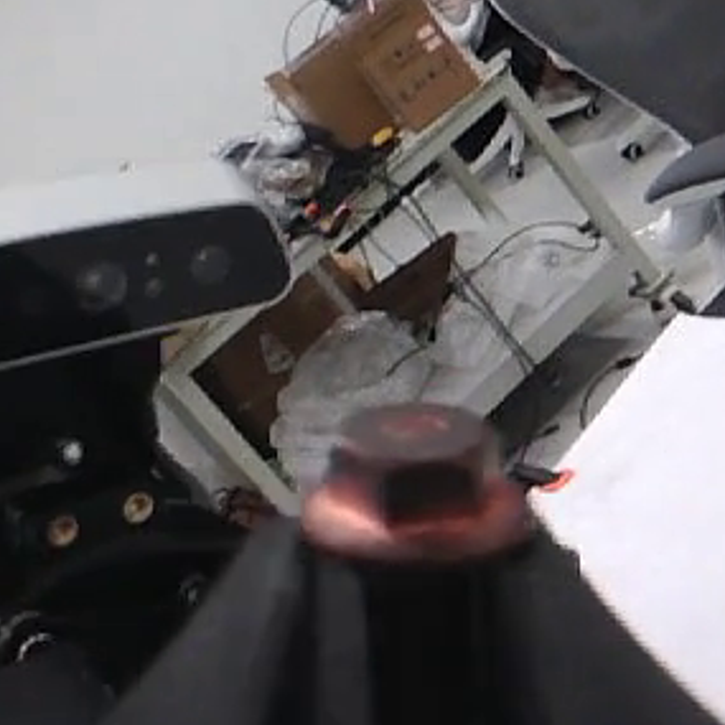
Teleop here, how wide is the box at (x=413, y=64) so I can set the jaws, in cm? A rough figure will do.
18 cm.
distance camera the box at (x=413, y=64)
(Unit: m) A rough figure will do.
2.48 m.
